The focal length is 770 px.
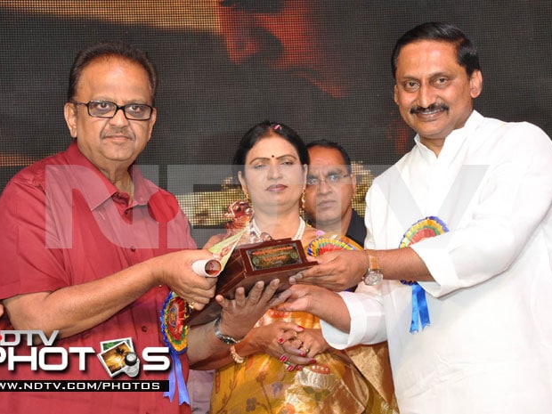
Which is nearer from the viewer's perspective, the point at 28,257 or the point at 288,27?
the point at 28,257

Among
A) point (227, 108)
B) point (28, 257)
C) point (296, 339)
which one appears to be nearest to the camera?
point (28, 257)

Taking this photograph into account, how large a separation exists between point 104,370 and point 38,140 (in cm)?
207

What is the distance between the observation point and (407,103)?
2.61m

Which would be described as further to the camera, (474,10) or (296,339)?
(474,10)

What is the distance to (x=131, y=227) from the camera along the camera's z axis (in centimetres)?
228

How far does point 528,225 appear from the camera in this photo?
7.41ft

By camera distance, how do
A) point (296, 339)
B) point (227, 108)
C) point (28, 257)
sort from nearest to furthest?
point (28, 257) → point (296, 339) → point (227, 108)

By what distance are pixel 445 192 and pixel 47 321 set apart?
51.5 inches

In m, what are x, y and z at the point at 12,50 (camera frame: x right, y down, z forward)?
(-1.34, -0.80, 3.88)

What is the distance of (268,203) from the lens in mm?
3058

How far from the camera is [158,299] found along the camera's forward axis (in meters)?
2.31

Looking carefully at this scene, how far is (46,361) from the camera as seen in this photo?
2175 millimetres

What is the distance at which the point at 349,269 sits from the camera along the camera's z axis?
2.27 metres

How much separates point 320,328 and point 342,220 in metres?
0.91

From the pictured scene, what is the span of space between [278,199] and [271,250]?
94 centimetres

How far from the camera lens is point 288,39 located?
4.09 meters

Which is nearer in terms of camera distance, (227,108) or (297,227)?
(297,227)

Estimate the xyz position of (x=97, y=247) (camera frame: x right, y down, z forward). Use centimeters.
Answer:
(-50, 11, 214)

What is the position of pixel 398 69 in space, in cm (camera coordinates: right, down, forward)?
(43, -48, 267)

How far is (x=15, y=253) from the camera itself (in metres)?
2.03

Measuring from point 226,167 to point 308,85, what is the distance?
0.62 meters

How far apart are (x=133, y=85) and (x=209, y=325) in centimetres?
80
